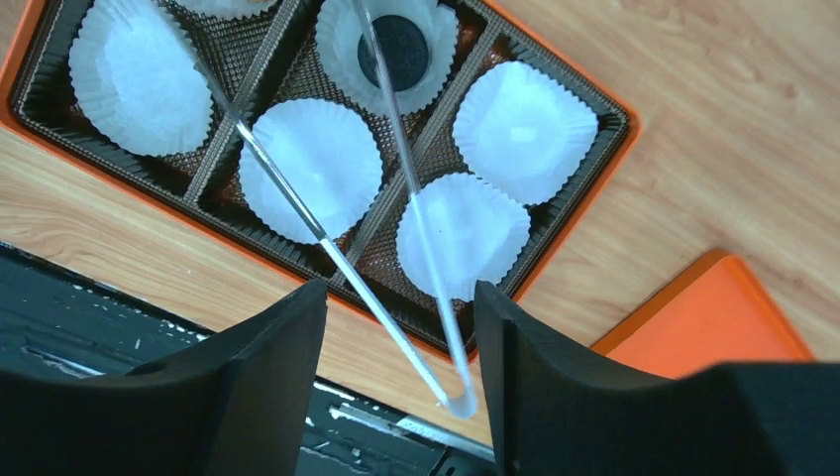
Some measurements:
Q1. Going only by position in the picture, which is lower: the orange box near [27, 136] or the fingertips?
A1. The fingertips.

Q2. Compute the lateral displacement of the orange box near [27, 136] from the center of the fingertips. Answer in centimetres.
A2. Left: 21.2 cm.

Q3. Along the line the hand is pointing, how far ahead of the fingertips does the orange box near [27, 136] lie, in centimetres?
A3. 11.3 cm.

